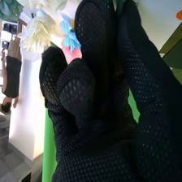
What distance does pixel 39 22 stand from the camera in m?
0.160

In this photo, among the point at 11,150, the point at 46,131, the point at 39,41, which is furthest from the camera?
the point at 11,150

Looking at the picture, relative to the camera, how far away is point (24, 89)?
115.11 inches

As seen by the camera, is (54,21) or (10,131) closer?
(54,21)

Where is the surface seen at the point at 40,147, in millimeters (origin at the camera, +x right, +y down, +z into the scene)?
(-1750, 1091, 3085)

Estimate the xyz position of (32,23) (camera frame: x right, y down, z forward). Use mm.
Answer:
(-102, -65, 157)

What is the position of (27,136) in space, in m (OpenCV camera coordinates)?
(-2.056, 0.836, 2.891)

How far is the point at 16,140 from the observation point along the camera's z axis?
2.967 metres

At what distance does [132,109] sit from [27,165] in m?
3.509

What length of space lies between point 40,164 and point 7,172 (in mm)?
832

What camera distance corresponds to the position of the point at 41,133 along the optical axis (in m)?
3.047

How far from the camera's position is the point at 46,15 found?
0.162 m

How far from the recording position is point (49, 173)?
35.87 inches

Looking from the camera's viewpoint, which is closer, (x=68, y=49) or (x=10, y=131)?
(x=68, y=49)

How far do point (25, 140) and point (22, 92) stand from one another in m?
0.871

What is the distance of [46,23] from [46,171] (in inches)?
38.75

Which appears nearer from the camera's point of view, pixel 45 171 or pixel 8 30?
pixel 45 171

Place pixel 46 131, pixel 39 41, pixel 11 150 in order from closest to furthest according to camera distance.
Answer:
pixel 39 41 < pixel 46 131 < pixel 11 150

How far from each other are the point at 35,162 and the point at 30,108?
3.300 feet

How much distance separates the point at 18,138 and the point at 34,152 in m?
0.589

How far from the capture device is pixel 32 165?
287.1 cm

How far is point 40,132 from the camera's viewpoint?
118.46 inches
